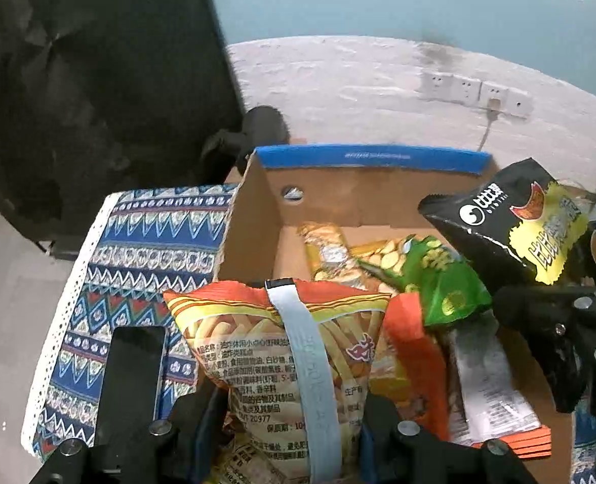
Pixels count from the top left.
Camera-to-point (93, 358) range?
[A] 0.29 m
[B] 0.44 m
=> A
What depth would a depth sensor at the camera report for point (207, 116)?
[A] 0.68 m
[B] 1.41 m
[C] 0.98 m
[D] 0.47 m
=> A
Tell me the distance from the viewpoint to point (364, 254).
[A] 2.29 m
[B] 0.26 m
[C] 0.54 m
[D] 1.11 m
=> B
Identify the one closer to the camera: point (345, 319) or point (416, 403).
[A] point (416, 403)
[B] point (345, 319)
=> B
does point (355, 86) sit closer to the lens than point (241, 336) does
[A] No
[B] Yes
=> A
I'm wondering how far point (93, 358) is from point (355, 86).
[A] 0.45 m
[B] 0.83 m
=> B
